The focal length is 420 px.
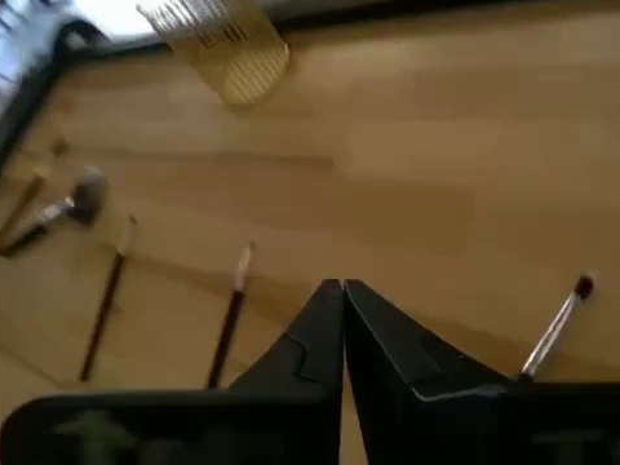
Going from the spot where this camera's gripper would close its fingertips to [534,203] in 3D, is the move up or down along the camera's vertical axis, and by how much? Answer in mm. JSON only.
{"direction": "up", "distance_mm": 33}

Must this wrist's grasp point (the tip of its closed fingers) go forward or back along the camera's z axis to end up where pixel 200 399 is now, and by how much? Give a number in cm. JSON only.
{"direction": "back", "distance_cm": 7.4}

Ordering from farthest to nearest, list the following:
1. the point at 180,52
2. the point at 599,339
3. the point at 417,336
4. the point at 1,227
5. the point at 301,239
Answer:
the point at 1,227, the point at 180,52, the point at 301,239, the point at 599,339, the point at 417,336

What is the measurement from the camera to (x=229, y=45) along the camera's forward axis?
12.91 inches

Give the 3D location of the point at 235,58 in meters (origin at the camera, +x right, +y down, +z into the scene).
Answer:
(-0.060, -0.140, 0.337)

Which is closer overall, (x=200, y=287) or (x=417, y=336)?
(x=417, y=336)

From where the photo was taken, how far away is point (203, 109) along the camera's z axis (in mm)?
393

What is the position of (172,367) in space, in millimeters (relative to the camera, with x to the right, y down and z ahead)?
(-93, 91, 284)

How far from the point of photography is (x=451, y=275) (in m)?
0.225

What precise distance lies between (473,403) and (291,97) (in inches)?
12.82

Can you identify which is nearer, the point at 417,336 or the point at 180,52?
the point at 417,336

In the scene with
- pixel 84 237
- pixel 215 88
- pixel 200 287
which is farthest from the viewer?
pixel 84 237

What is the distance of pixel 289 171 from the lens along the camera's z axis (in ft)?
1.012

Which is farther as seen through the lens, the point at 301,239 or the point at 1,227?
the point at 1,227

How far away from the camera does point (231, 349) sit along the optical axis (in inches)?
10.56

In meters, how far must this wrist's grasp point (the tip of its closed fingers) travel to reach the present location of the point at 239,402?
0.076

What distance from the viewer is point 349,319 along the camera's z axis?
88 mm

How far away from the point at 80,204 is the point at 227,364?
10.51 inches

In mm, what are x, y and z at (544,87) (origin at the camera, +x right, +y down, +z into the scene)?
(137, -85, 244)

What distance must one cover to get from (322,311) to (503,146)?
20.2 centimetres

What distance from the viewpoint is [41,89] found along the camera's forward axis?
1.935ft

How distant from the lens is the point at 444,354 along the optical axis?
68 mm

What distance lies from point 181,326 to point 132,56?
38.1 cm

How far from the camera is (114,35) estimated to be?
54.5cm

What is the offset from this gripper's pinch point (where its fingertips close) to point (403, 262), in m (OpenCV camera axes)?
(0.043, 0.000, 0.131)

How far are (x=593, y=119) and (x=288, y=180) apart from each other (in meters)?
0.188

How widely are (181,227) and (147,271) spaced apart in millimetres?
44
